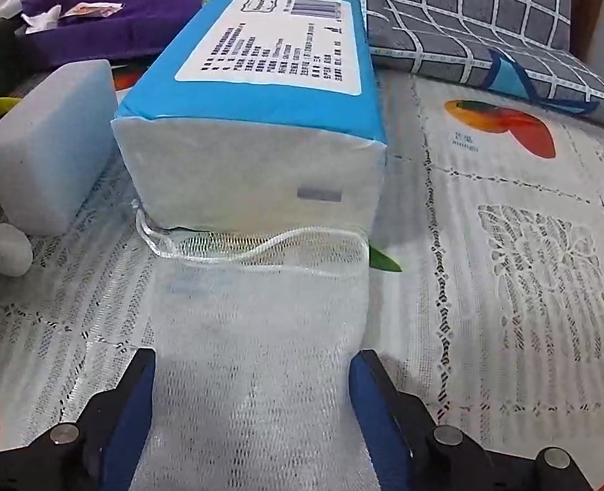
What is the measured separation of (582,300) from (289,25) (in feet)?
0.595

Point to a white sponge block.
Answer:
(51, 156)

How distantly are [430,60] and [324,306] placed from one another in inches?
7.94

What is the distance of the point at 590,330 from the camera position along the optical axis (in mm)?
136

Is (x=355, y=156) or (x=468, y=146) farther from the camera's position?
(x=468, y=146)

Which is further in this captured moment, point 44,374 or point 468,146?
point 468,146

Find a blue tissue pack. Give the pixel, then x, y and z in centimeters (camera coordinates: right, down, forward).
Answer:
[255,80], at (-1.4, -5.5, 12.2)

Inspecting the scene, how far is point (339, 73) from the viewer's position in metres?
0.129

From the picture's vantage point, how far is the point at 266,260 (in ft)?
0.474

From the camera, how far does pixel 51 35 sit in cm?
22.7

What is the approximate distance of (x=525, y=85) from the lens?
0.247 meters

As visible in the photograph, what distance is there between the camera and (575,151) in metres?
0.223

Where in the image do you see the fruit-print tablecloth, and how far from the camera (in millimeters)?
(535, 239), 165 millimeters

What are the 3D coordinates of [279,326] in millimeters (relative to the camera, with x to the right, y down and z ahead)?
(-7, 27, 128)

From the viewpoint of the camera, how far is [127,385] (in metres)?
0.085

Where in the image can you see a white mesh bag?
(255, 386)

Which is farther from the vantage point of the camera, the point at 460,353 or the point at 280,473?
the point at 460,353

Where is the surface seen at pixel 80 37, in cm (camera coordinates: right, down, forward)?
(-16.1, -15.9, 23.0)

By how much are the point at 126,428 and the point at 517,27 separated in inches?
17.97

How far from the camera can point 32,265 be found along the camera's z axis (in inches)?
5.36

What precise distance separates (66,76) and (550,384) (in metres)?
0.243
